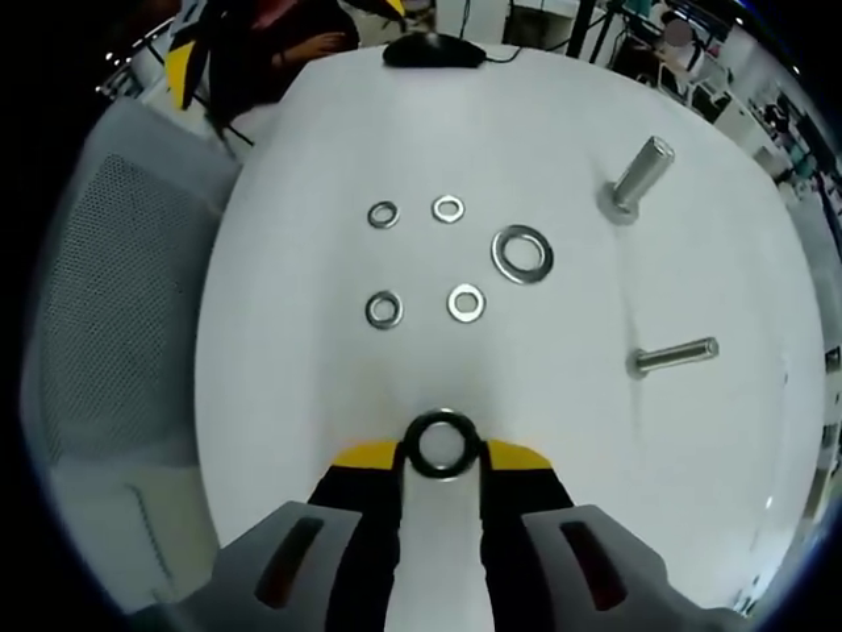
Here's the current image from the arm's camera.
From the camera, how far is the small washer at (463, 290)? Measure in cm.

13.8 centimetres

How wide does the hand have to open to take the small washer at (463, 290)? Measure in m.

0.018 metres

